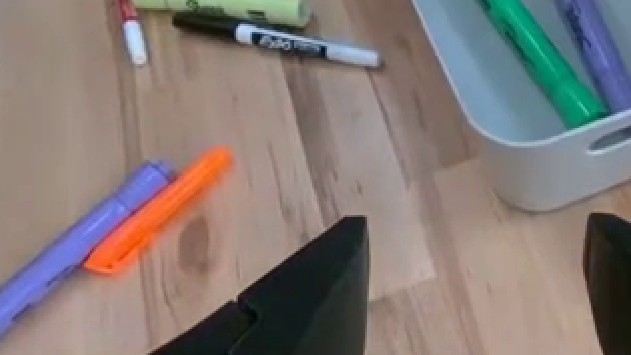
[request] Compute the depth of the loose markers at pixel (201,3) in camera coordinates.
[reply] Its depth is about 40.2 centimeters.
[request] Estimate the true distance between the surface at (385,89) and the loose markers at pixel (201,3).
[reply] Roughly 13.2 centimeters.
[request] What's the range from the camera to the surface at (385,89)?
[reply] Maybe 35.0 centimeters.
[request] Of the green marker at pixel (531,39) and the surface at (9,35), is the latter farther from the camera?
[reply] Yes
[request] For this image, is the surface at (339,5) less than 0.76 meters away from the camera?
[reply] Yes
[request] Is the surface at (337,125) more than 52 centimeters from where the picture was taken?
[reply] No
